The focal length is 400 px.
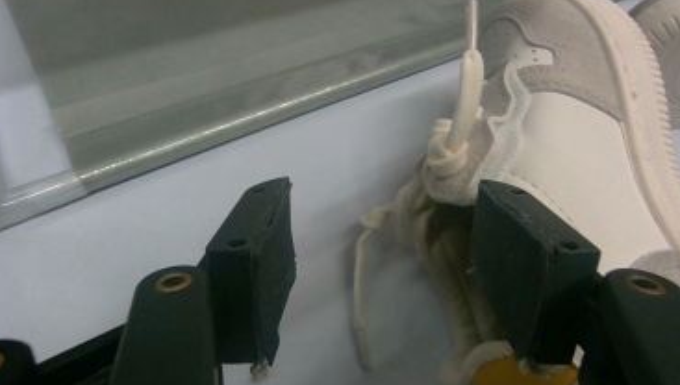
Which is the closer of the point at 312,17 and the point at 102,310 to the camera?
the point at 102,310

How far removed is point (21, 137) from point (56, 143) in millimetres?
14

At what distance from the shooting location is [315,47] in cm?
22.3

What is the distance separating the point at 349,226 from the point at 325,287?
28 millimetres

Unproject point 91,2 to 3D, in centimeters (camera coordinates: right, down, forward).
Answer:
(-13.8, -10.6, 22.6)

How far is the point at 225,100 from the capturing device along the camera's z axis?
0.189m

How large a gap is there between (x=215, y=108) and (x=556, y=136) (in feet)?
0.462

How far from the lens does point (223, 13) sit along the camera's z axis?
9.16 inches

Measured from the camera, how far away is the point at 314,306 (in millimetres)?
140

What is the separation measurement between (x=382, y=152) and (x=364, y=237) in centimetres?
4.7

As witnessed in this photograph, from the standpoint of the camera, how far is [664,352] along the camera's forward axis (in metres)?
0.052

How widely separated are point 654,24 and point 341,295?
0.604 ft

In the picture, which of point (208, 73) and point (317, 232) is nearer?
point (317, 232)

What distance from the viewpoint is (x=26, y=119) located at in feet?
0.562

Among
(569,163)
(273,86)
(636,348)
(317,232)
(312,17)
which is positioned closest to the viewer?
(636,348)

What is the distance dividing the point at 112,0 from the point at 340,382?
23.5 cm

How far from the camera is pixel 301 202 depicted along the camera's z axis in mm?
164

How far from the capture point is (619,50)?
4.82 inches

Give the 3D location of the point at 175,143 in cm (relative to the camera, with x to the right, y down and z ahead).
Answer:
(-6.9, -2.0, 16.9)

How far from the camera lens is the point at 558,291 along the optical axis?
7.1 cm

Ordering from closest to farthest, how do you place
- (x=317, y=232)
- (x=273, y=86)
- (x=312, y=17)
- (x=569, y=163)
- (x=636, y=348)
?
(x=636, y=348) → (x=569, y=163) → (x=317, y=232) → (x=273, y=86) → (x=312, y=17)

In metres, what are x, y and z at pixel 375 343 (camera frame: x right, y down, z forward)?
(0.012, 0.051, 0.134)

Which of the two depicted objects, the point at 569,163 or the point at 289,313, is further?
the point at 289,313
